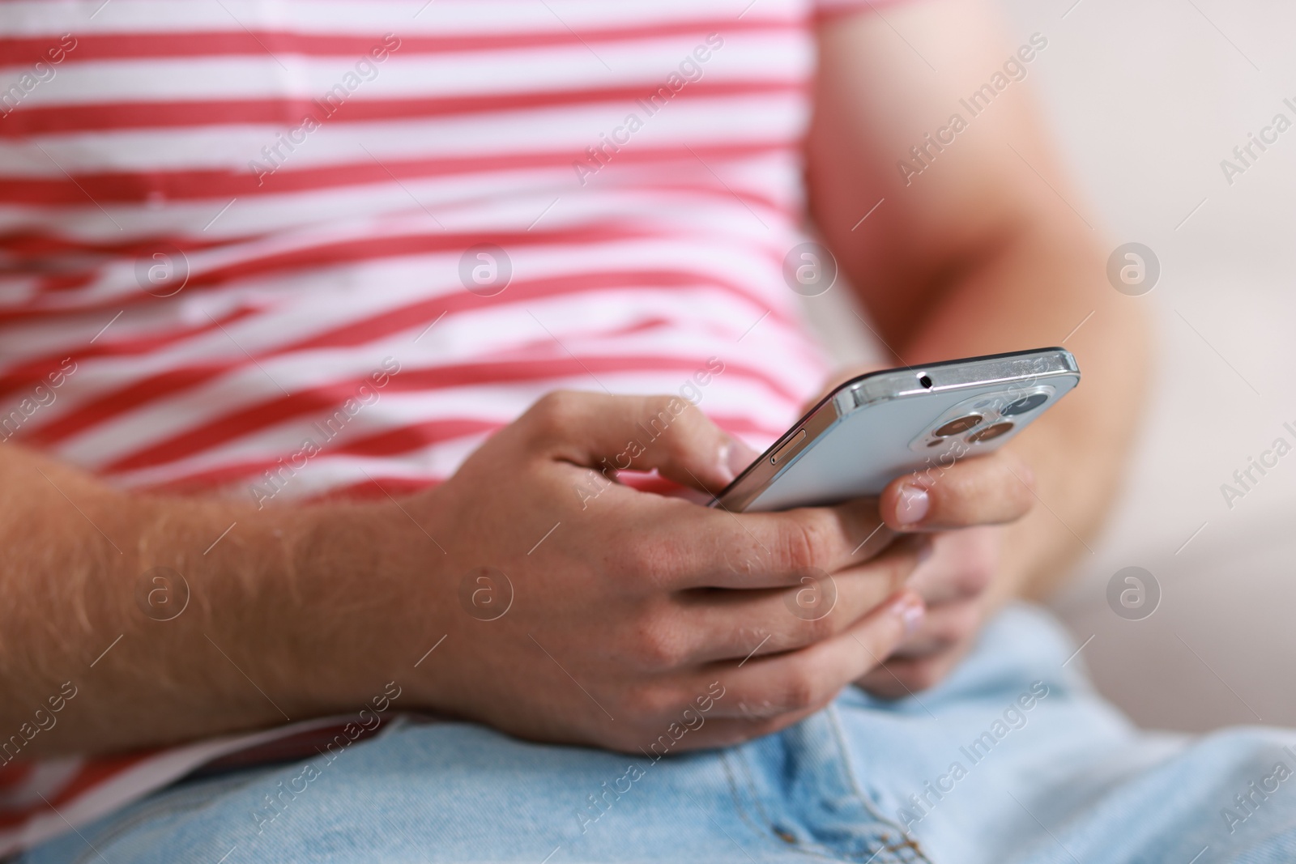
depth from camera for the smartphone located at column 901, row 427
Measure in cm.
Around 39.6 cm.

